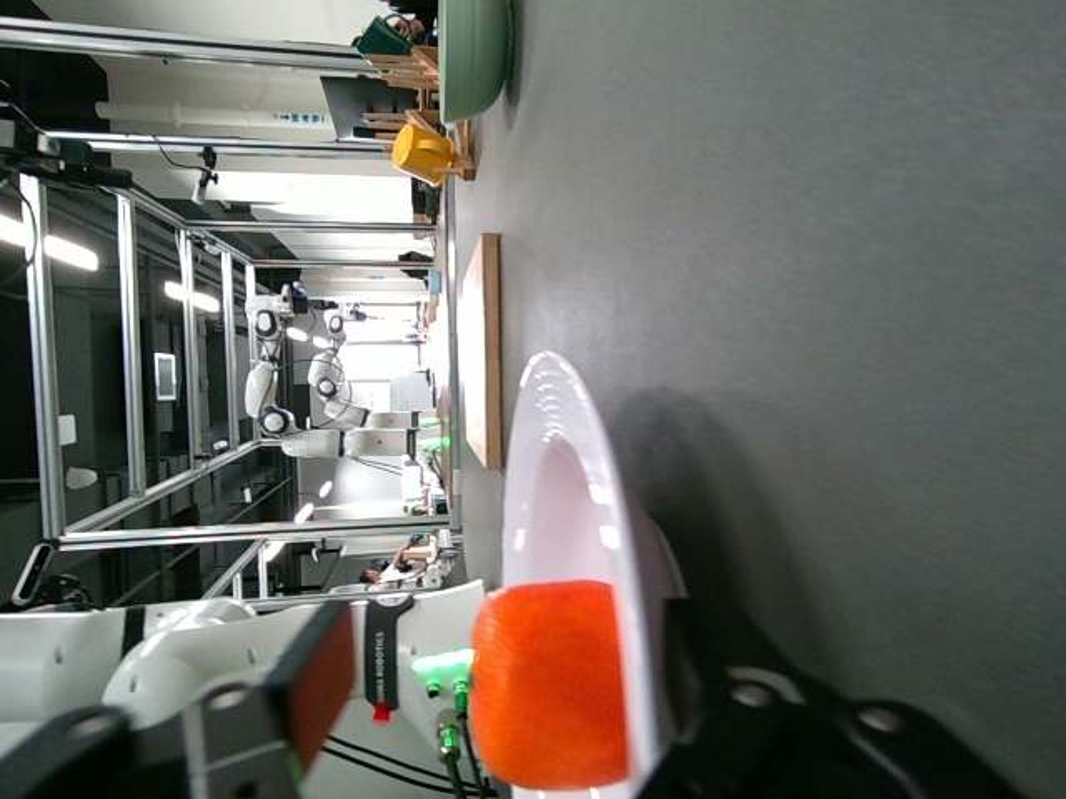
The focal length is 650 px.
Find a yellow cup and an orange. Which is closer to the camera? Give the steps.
Yellow cup: at (420, 150), depth ≈ 92.8 cm
Orange: at (545, 686), depth ≈ 19.8 cm
Compare the depths: 19.8 < 92.8
Answer: orange
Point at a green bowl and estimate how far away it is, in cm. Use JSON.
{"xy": [475, 25], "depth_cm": 49.4}
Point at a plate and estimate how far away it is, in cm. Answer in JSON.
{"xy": [572, 525], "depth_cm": 26.8}
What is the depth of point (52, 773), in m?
0.09
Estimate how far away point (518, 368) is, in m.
0.53
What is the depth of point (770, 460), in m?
0.14
